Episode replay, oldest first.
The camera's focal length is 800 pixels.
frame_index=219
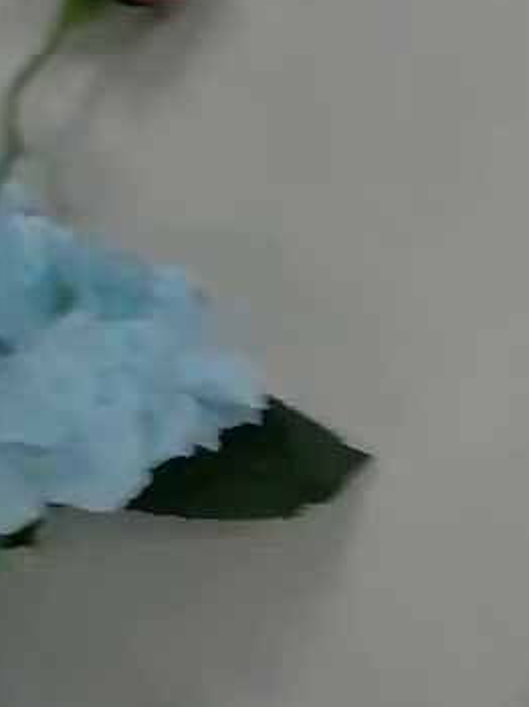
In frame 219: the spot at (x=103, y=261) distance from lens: 290 millimeters.
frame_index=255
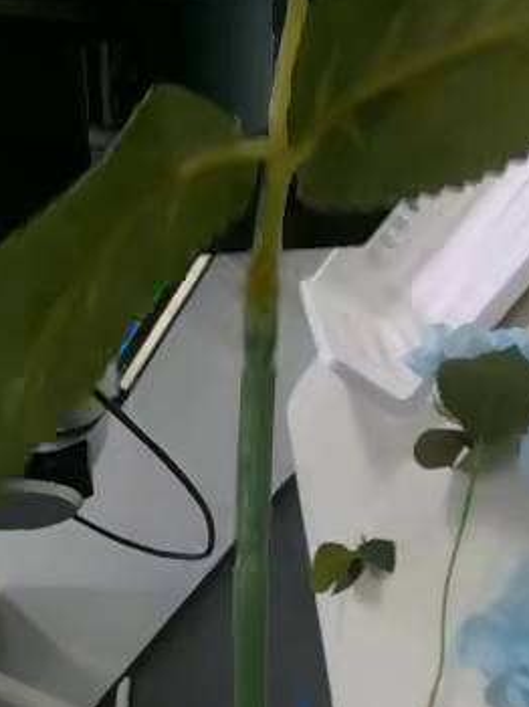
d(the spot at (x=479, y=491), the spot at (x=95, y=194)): 616 millimeters.
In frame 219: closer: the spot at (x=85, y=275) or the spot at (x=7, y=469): The spot at (x=7, y=469).
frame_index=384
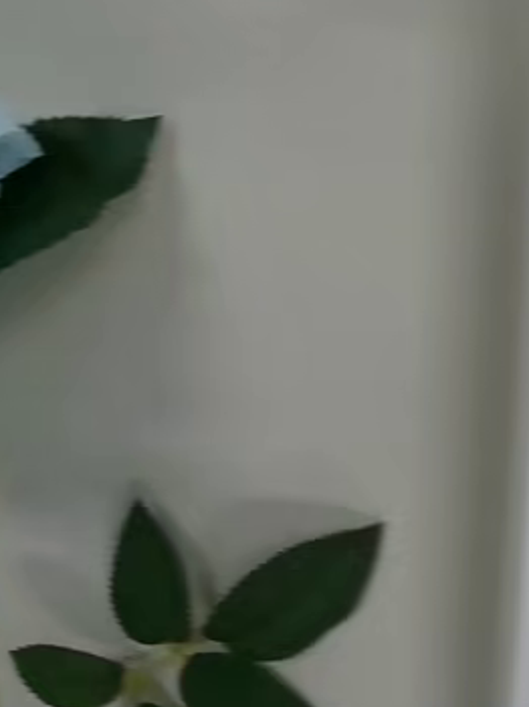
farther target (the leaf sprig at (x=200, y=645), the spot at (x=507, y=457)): The leaf sprig at (x=200, y=645).
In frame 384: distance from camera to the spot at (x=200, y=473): 279 millimeters.
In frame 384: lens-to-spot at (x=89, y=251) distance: 279 millimeters.
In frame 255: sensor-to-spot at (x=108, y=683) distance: 3281 millimeters.
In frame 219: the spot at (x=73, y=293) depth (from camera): 283 millimeters.
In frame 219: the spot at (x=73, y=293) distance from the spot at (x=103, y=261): 17 millimeters.
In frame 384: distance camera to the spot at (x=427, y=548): 253 millimeters.
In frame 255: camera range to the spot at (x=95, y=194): 91 millimeters.
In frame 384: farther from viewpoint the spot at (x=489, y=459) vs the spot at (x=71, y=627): The spot at (x=71, y=627).
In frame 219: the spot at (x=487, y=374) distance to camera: 289 millimeters.
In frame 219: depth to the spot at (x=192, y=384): 257 millimeters.
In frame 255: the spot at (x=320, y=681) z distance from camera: 2087 millimeters.
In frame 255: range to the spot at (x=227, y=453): 2901 millimeters.
